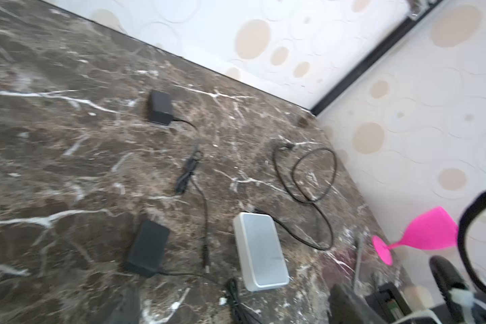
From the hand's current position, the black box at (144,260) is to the left.
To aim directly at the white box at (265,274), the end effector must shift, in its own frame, down.
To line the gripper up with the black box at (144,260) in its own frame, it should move 3.7 inches left and 4.2 inches down.
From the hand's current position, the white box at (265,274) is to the right.
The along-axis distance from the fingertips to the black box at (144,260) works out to 4.6 inches.
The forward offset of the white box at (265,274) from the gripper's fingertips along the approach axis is 6.4 inches.
